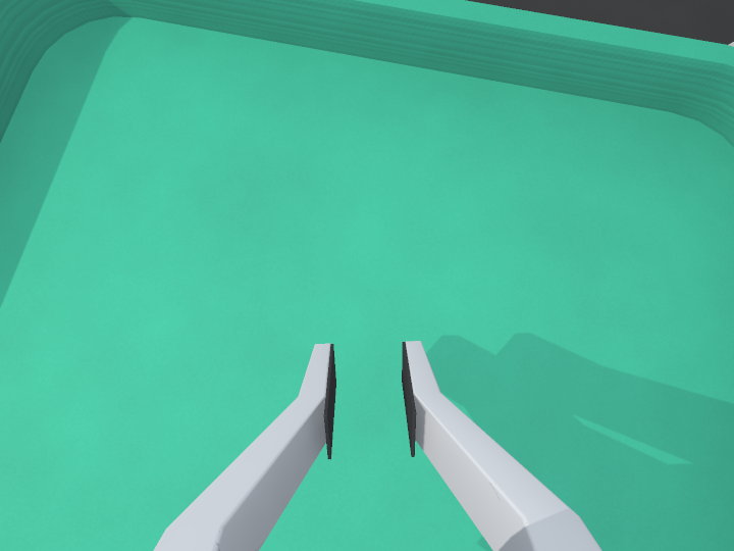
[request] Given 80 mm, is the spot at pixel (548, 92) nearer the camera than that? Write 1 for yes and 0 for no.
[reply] 0
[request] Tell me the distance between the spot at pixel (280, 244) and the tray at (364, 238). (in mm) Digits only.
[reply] 29
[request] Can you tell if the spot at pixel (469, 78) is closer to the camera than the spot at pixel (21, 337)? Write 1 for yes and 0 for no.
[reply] 0
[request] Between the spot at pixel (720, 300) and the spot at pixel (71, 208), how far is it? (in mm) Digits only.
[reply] 222
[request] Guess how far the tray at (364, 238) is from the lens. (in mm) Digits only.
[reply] 149
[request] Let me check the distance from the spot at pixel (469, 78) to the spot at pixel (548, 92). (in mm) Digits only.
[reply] 30
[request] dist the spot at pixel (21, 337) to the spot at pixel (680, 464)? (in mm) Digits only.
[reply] 210
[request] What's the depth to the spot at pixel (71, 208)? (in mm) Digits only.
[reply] 152
